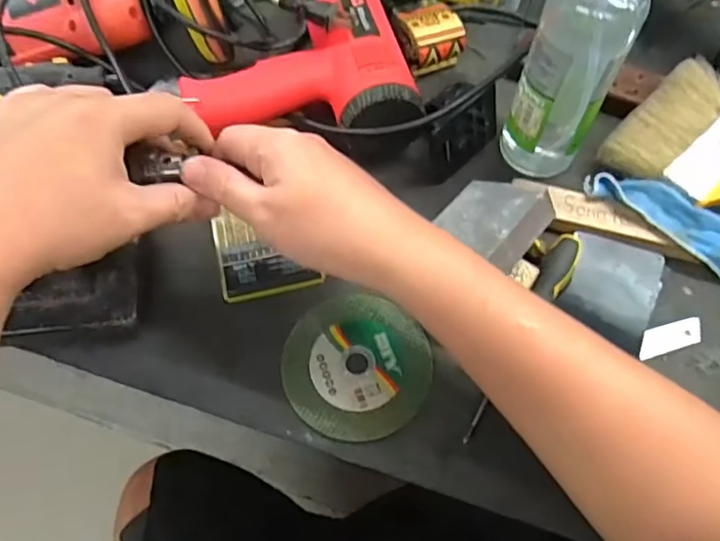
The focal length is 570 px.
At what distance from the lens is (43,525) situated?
41.80 inches

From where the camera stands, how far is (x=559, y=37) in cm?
38.2

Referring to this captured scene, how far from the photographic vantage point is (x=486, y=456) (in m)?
0.374

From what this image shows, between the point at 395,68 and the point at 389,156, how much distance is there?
0.073 metres

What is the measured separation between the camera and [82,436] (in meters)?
1.115

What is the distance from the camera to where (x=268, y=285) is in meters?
0.426

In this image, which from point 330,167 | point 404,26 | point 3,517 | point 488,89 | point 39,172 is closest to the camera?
point 39,172

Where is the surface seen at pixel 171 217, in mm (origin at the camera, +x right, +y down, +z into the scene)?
(-113, -32, 345)

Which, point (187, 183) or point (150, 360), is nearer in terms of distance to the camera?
point (187, 183)

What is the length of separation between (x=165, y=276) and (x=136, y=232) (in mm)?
112

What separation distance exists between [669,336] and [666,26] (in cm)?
37.9

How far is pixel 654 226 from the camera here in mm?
442

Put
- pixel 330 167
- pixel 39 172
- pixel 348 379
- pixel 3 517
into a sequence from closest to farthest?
pixel 39 172
pixel 330 167
pixel 348 379
pixel 3 517

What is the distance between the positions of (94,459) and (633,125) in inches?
42.81

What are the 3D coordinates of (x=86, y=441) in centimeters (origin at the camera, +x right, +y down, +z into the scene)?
(-52.5, 32.8, 111.4)

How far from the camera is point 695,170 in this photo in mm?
476

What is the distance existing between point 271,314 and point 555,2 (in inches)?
11.42

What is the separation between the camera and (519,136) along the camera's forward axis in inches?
18.18

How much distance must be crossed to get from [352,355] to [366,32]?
0.262 m

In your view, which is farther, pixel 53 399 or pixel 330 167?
pixel 53 399

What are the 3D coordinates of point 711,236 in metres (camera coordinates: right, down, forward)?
(0.267, -0.026, 0.429)

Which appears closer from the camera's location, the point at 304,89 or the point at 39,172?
the point at 39,172

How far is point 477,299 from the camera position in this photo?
0.312m
